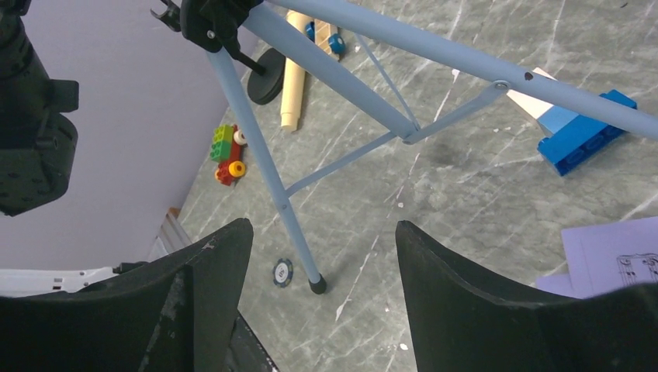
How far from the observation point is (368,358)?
0.344 meters

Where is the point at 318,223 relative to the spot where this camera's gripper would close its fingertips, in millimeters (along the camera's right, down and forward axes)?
(-16, 33, 299)

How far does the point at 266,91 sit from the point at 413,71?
0.967 ft

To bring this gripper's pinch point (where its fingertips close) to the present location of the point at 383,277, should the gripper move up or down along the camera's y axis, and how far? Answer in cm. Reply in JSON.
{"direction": "down", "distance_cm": 8.1}

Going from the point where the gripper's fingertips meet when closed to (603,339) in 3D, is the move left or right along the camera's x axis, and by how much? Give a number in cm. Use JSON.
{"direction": "right", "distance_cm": 3.7}

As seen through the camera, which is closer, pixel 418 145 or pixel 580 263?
pixel 580 263

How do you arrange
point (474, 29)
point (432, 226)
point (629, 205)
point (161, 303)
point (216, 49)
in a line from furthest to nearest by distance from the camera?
1. point (474, 29)
2. point (432, 226)
3. point (629, 205)
4. point (216, 49)
5. point (161, 303)

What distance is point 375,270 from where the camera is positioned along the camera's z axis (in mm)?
369

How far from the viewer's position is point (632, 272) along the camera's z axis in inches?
8.94

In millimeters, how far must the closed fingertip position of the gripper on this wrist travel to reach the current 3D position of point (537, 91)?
152

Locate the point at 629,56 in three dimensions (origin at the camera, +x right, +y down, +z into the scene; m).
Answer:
(0.237, -0.103, 0.267)

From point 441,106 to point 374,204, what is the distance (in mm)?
133

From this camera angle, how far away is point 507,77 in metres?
0.193

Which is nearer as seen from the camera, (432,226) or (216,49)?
(216,49)

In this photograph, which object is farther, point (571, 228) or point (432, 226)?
point (432, 226)

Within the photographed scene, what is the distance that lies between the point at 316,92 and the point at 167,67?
346 millimetres

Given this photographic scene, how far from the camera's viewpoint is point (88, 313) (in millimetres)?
53

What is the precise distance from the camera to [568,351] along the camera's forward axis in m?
0.045

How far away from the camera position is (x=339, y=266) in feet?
1.328

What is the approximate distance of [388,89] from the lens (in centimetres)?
43.2

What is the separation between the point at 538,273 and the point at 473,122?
0.154m

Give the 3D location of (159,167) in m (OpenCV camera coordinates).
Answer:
(-0.382, -0.036, 0.728)

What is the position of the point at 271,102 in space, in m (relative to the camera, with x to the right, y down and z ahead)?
(-0.117, -0.150, 0.615)

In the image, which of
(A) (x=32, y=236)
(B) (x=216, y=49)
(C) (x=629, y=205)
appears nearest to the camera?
(B) (x=216, y=49)

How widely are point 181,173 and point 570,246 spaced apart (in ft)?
2.413

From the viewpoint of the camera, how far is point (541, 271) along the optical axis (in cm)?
26.6

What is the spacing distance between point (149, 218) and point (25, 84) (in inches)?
22.92
